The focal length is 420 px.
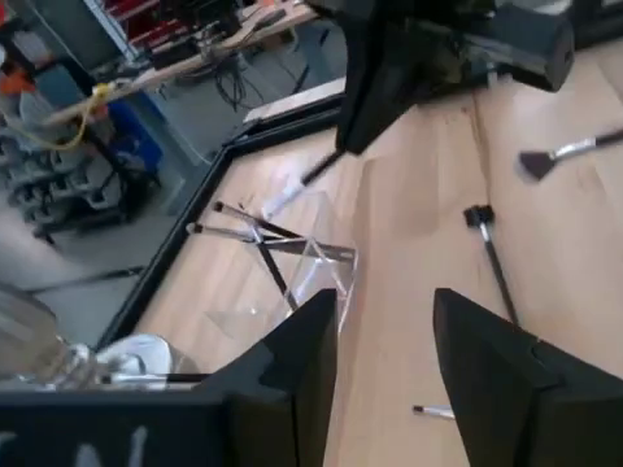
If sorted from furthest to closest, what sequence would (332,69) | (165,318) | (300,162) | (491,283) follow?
(332,69)
(300,162)
(165,318)
(491,283)

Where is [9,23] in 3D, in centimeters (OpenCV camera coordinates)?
(-157.0, -109.7, 234.3)

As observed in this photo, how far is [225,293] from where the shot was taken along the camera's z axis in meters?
0.45

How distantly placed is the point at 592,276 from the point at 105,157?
295.6 centimetres

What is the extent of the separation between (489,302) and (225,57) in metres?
1.82

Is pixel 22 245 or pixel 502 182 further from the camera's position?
pixel 22 245

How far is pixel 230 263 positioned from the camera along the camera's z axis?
490 mm

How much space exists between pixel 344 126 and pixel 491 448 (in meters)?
0.21

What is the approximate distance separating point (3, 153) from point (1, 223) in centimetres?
175.2

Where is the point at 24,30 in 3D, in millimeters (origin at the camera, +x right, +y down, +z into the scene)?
(-1531, -1088, 2390)

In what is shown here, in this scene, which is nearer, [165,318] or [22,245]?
[165,318]

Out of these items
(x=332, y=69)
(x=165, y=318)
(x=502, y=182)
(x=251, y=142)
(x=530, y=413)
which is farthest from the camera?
(x=332, y=69)

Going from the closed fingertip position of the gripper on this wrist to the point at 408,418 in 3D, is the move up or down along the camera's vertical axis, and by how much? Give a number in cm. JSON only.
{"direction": "down", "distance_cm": 10.0}

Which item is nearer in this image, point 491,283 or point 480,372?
point 480,372

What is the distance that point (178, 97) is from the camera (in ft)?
14.74

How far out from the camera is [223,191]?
0.63 metres

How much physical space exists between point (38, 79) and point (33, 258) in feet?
4.77

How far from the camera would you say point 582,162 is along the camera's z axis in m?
0.35

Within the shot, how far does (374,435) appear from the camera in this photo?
26.9cm

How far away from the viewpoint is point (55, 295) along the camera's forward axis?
2.63m

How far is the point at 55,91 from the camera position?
7.675 ft

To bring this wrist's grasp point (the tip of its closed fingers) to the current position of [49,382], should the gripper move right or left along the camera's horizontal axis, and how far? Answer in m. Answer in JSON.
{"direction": "left", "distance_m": 0.210}

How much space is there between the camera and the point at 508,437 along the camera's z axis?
0.213 ft

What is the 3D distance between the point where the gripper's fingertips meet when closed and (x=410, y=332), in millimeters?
218

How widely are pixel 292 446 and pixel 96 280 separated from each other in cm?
276.1

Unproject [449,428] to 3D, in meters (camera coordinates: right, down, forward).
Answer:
(0.085, 0.120, 0.249)

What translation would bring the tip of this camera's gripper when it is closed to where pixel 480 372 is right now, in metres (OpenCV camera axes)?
(0.011, 0.006, -0.034)
